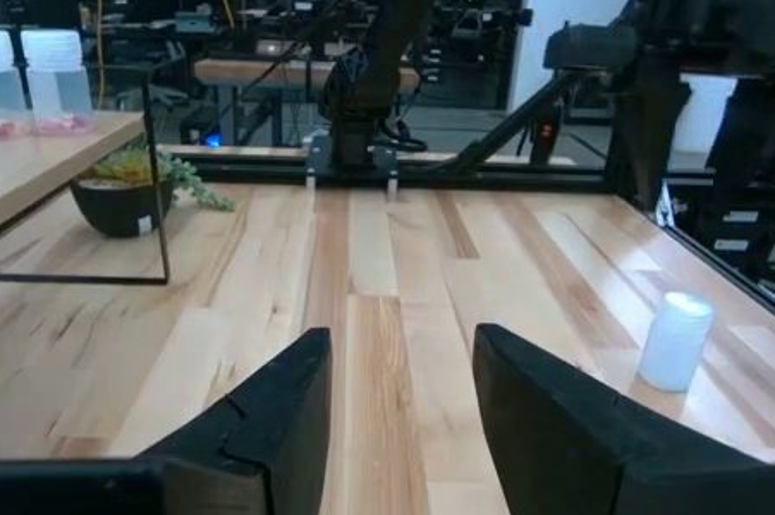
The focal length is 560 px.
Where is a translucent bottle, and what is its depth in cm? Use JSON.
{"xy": [61, 103], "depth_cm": 37.5}
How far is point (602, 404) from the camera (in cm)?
7.1
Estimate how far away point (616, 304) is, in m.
0.486
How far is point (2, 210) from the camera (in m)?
0.253
